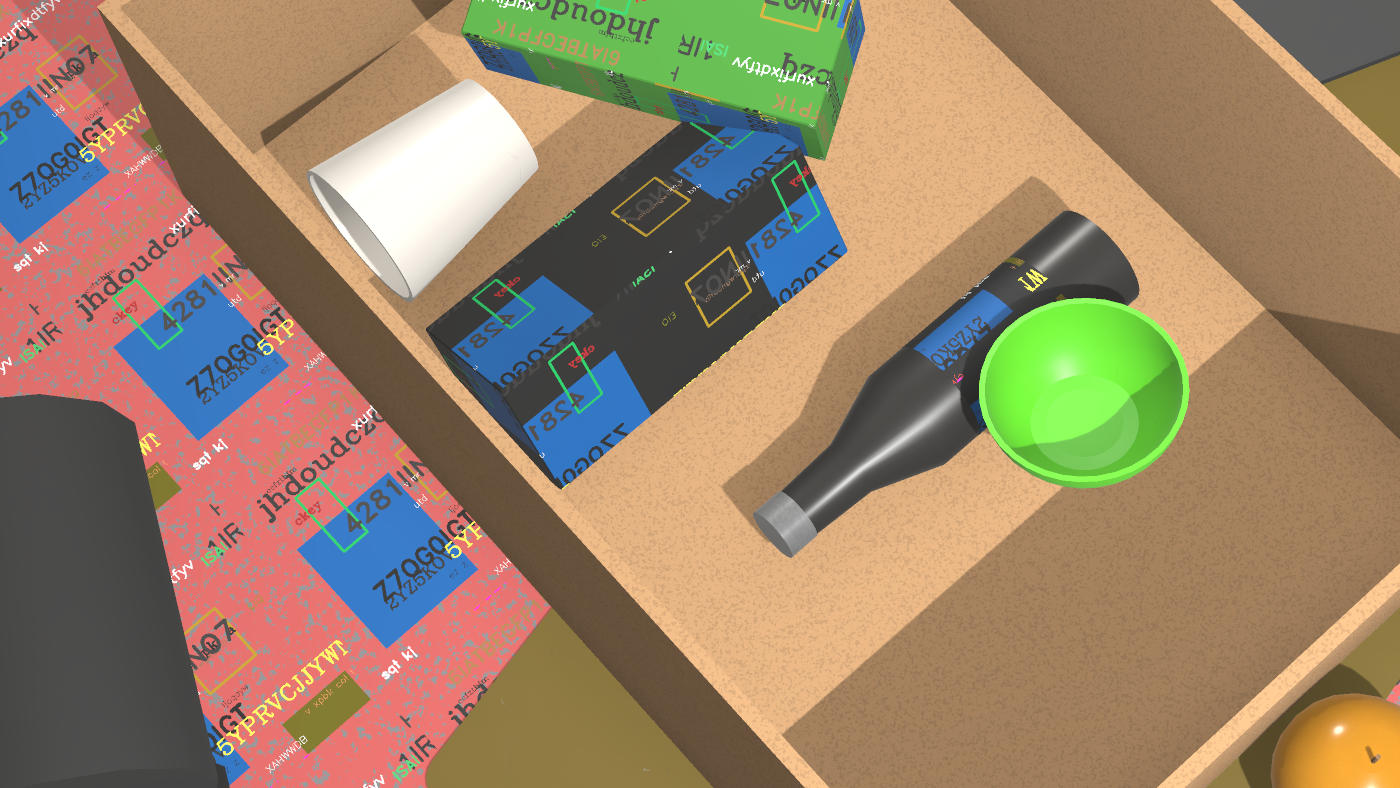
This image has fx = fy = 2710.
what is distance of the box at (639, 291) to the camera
1.35 meters, roughly.
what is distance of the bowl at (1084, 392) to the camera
1.39 meters, roughly.
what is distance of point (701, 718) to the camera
1.25 meters, roughly.
